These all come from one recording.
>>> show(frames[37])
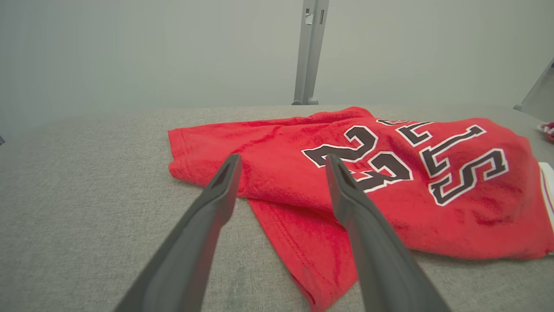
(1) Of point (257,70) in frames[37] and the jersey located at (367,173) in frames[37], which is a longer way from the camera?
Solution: Point (257,70) in frames[37].
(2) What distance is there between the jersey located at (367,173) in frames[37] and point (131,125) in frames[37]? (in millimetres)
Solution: 331 millimeters.
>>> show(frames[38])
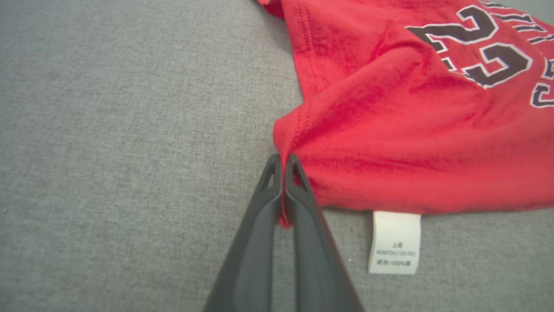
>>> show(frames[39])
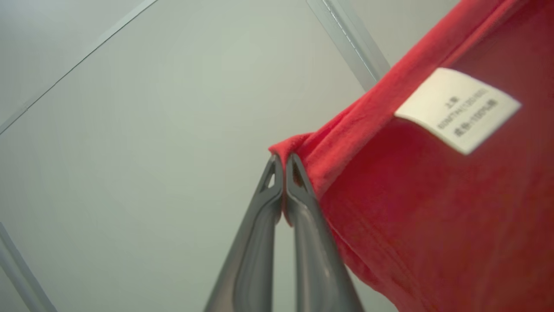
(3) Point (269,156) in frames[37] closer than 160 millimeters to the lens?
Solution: No.
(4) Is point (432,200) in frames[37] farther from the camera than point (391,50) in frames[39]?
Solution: No.
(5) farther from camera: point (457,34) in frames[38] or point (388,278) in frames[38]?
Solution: Point (457,34) in frames[38].
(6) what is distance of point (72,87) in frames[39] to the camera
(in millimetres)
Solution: 490 millimeters.
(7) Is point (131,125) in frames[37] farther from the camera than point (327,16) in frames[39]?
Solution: No.
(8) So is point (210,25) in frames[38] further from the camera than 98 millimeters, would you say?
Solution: Yes.
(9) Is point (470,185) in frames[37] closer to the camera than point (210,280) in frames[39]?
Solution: Yes.
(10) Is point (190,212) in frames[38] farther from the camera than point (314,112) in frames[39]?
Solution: No.
